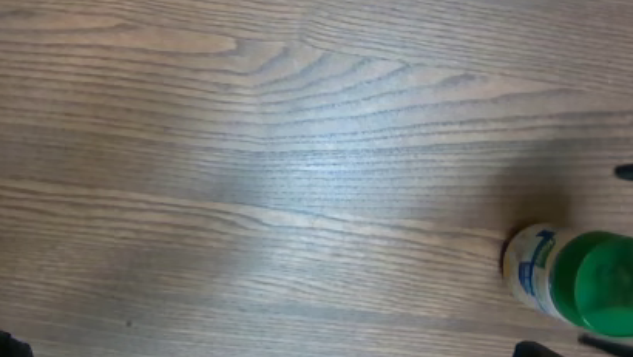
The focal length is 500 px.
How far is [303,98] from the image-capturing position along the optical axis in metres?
0.377

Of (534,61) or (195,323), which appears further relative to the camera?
(534,61)

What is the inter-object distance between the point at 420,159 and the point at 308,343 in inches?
6.50

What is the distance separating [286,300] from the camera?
37.8 centimetres

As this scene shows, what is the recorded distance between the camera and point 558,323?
42.1cm

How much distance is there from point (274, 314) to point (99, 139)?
0.598 feet

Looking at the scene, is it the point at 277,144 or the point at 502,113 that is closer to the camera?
the point at 277,144

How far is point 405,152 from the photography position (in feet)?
1.291

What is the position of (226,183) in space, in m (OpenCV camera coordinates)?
(-0.068, 0.004, 0.367)

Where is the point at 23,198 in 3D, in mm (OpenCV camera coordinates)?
(-210, 14, 339)

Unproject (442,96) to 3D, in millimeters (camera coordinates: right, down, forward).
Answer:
(95, -63, 398)

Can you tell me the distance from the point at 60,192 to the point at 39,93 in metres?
0.072

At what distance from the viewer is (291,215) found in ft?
1.238

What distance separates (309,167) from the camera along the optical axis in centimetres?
37.9

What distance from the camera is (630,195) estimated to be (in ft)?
1.411

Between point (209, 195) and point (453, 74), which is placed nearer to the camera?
point (209, 195)

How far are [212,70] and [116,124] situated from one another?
80mm

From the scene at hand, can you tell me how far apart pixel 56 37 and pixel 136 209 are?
13.6cm

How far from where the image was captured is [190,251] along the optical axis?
1.192 feet

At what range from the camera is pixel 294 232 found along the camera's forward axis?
1.240 ft

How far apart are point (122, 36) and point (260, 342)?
0.812 feet
